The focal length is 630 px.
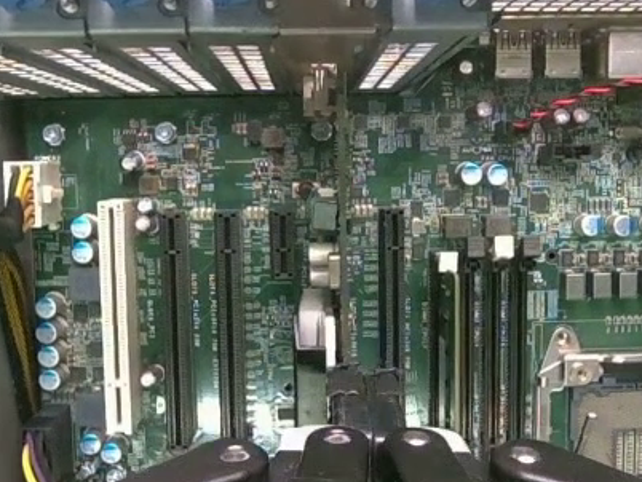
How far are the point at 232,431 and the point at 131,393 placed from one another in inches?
1.64

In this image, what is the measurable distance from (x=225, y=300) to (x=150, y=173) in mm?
56

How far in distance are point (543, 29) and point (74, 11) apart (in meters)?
0.16

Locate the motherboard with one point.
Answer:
(347, 230)

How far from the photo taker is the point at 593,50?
21.9cm

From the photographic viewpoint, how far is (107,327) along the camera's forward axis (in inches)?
9.08

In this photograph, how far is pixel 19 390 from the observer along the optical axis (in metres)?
0.24

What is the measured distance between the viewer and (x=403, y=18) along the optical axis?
128mm

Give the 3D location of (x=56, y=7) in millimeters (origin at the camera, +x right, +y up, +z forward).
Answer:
(-54, 47, 125)

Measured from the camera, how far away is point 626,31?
0.21 meters

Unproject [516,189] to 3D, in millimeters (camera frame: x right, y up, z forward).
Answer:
(75, 20, 240)

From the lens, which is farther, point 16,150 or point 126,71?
point 16,150

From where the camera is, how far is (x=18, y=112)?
23.4 centimetres

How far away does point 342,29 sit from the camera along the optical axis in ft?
0.41

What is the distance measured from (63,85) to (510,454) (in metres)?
0.17

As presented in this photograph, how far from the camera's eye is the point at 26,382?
240 mm

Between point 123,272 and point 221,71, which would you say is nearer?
point 221,71
